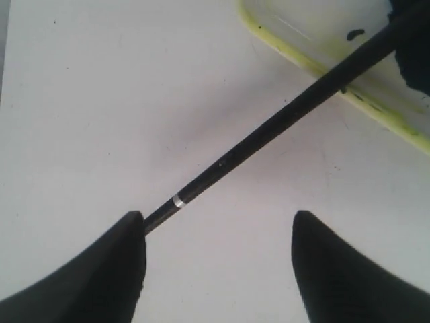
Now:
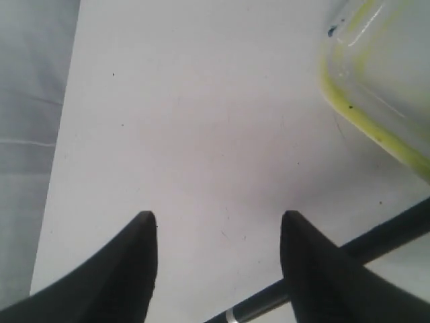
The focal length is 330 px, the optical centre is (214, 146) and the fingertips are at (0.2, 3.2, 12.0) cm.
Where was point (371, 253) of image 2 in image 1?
[273, 132]
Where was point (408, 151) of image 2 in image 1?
[299, 54]
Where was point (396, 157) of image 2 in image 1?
[290, 60]
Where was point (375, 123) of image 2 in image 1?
[277, 37]
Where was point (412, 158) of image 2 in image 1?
[301, 59]
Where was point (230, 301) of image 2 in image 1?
[176, 189]
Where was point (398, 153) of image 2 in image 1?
[292, 56]
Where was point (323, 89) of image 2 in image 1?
[240, 14]
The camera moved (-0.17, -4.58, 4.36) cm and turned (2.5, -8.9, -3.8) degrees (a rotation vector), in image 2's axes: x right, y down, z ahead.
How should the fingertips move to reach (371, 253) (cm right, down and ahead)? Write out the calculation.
Same point in image 1: (273, 132)
Lens distortion: small
Corrected for the turn = (273, 132) rotated by (-2.5, 8.9, 3.8) degrees = (328, 152)
Disparity in y = 152 − 253 = -101 px
Pixels from centre = 152 − 146 = 6 px
Depth = (focal length × move down − pixels from centre × move ahead) ÷ disparity = (330 × (-4.58) − 6 × 4.36) ÷ (-101) = (-1511.4 − 26.16) ÷ (-101) = -1537.56 ÷ (-101) = 15.2 cm
Right of the camera = (x − centre x) × depth ÷ focal length = (371 − 214) × 15.2 ÷ 330 = 7.2 cm
Down from the camera = (y − centre y) × depth ÷ focal length = (253 − 146) × 15.2 ÷ 330 = 4.9 cm
From the fingertips = (right, down, depth) − fingertips = (7.2, 4.9, 15.2) − (0.2, 3.2, 12.0) = (7.0, 1.7, 3.2) cm
Would the fingertips close on that exact spot? no
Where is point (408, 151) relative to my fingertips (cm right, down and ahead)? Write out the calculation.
Same point in image 1: (299, 54)
Lens distortion: small
Corrected for the turn = (299, 54) rotated by (-2.5, 8.9, 3.8) degrees = (361, 73)
Disparity in y = 73 − 151 = -78 px
Pixels from centre = 73 − 146 = -73 px
Depth = (focal length × move down − pixels from centre × move ahead) ÷ disparity = (330 × (-4.58) − (-73) × 4.36) ÷ (-78) = (-1511.4 − (-318.28)) ÷ (-78) = -1193.12 ÷ (-78) = 15.3 cm
Right of the camera = (x − centre x) × depth ÷ focal length = (408 − 214) × 15.3 ÷ 330 = 9.0 cm
Down from the camera = (y − centre y) × depth ÷ focal length = (151 − 146) × 15.3 ÷ 330 = 0.2 cm
From the fingertips = (right, down, depth) − fingertips = (9.0, 0.2, 15.3) − (0.2, 3.2, 12.0) = (8.8, -3.0, 3.3) cm
Would the fingertips close on that exact spot? no
